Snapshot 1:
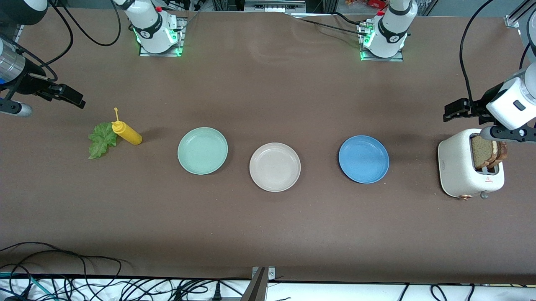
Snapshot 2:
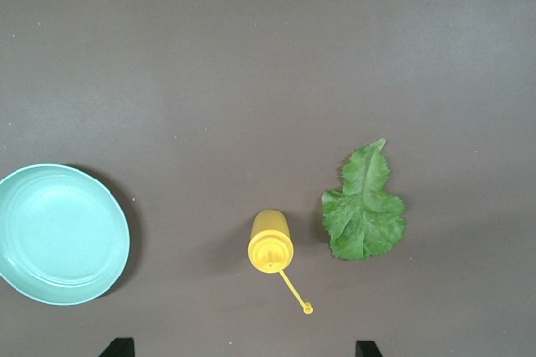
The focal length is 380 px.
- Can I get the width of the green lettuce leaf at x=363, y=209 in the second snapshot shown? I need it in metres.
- ~0.095 meters
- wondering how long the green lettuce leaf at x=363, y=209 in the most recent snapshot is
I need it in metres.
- ~0.142 meters
